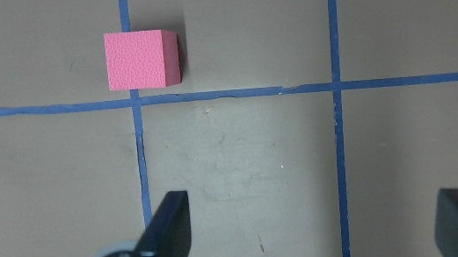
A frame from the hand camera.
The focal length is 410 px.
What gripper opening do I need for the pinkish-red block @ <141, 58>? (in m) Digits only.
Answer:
0.075
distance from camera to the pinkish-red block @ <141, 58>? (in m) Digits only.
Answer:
0.425
